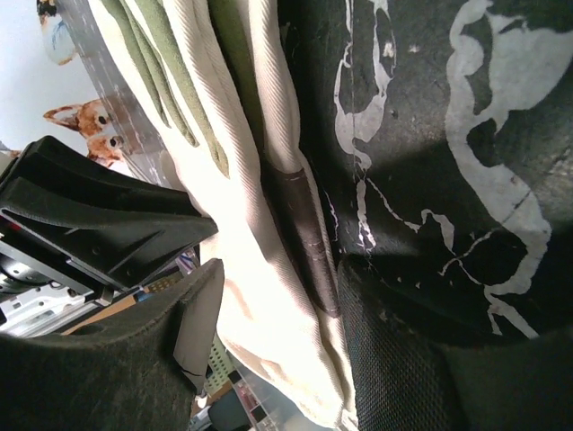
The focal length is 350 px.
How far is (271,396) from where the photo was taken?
1.742ft

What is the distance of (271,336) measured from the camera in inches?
8.26

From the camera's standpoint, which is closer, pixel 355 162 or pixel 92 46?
pixel 355 162

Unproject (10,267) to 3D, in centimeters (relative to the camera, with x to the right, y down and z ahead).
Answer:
(-18.6, 3.5, 23.4)

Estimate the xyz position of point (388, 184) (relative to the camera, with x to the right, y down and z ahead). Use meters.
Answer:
(0.030, -0.009, 0.104)

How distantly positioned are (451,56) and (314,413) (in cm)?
20.9

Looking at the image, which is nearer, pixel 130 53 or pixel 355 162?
pixel 355 162

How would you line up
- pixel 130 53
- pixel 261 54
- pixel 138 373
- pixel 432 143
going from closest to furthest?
pixel 138 373, pixel 432 143, pixel 261 54, pixel 130 53

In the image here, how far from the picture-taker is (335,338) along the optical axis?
0.17m

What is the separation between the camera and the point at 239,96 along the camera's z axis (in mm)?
125

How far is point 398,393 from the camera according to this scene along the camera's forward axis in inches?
2.71

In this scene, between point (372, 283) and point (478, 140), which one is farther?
point (372, 283)

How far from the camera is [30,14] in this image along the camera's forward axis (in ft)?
1.95

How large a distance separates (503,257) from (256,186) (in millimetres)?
83

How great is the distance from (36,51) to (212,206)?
63.0cm

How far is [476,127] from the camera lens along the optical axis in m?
0.07

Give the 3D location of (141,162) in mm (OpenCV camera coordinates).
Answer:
(-230, -84, 558)

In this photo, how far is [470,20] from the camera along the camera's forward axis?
65 mm

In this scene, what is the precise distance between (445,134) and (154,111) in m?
0.16

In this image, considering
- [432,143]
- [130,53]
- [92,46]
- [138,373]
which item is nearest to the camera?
[138,373]

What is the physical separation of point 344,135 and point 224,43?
0.05 m

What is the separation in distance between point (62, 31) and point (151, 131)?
43.1cm

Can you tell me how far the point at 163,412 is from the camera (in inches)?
2.94
